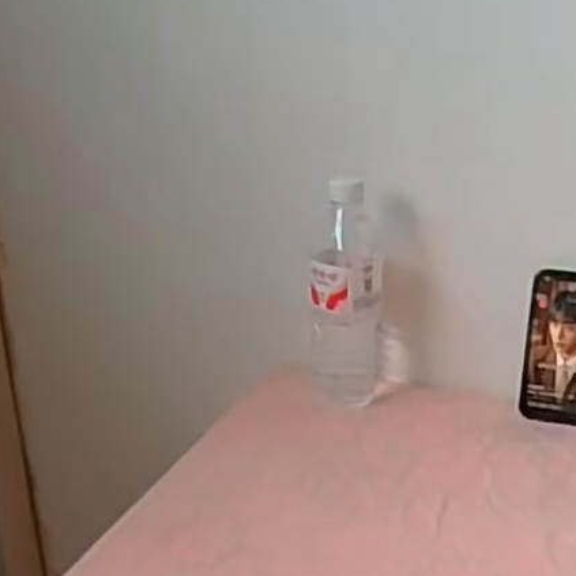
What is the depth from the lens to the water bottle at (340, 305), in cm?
92.3
